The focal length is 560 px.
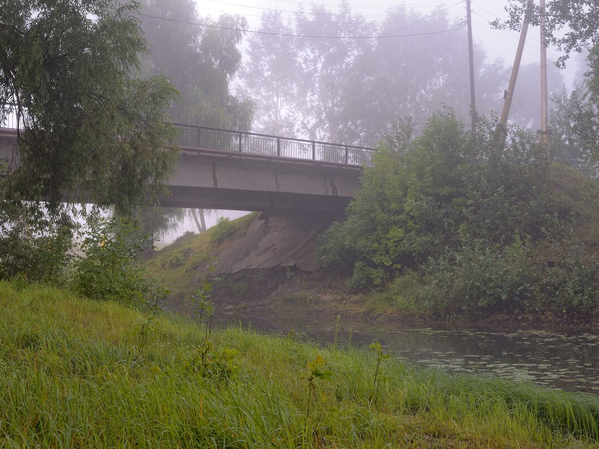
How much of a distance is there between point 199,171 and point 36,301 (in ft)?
47.1

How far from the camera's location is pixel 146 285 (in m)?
11.6

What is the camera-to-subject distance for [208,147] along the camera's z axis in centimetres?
2408

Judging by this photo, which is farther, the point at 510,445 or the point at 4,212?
the point at 4,212

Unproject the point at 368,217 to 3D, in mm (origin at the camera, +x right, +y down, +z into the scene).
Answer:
(2957, -312, 23971)

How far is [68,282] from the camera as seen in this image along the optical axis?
1309cm

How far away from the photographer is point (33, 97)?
10.8 m

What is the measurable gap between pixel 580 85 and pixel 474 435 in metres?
53.4

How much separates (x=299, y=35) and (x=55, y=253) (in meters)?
49.2

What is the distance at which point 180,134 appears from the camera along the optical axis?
15.3 metres

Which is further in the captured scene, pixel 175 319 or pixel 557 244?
pixel 557 244

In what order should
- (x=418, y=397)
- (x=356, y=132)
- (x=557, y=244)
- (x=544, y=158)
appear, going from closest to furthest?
(x=418, y=397) < (x=557, y=244) < (x=544, y=158) < (x=356, y=132)

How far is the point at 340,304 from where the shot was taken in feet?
75.4

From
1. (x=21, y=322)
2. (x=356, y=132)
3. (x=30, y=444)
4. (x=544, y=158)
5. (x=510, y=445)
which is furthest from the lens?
(x=356, y=132)

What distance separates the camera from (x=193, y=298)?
7.76 m

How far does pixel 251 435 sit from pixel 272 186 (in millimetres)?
21478

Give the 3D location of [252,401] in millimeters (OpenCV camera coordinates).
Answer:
(-340, 1271, 4001)

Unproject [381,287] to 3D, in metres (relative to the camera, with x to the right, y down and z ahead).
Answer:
(3.27, 2.55, 22.54)

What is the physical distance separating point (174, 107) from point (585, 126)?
23.8 meters

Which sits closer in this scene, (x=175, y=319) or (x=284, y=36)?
(x=175, y=319)

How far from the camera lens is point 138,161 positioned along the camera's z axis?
1216 cm

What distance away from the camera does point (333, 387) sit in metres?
5.33

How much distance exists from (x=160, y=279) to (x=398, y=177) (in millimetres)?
17840
